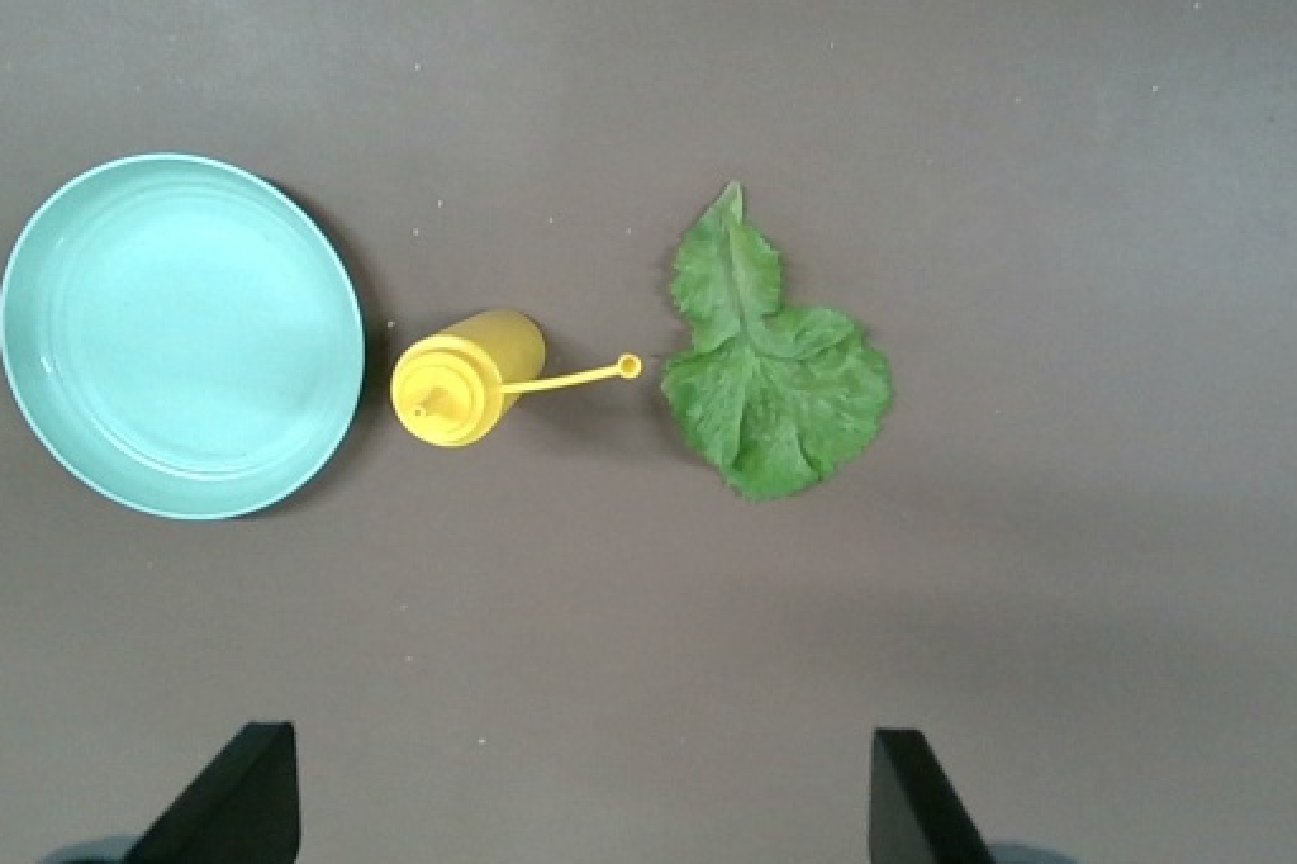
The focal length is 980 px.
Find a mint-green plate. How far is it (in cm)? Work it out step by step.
Location: (181, 328)
Edges: (181, 155), (181, 518)
Apparent size = 518 - 155 = 363 px
Physical size ~ 19.7 cm
Distance = focal length * physical size / apparent size = 980 * 19.7 / 363 = 53.2 cm
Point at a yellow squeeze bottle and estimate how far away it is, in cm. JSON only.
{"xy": [457, 378], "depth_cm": 39.5}
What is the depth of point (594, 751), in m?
0.588
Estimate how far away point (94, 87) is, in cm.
52.5
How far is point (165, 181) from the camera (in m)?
0.520
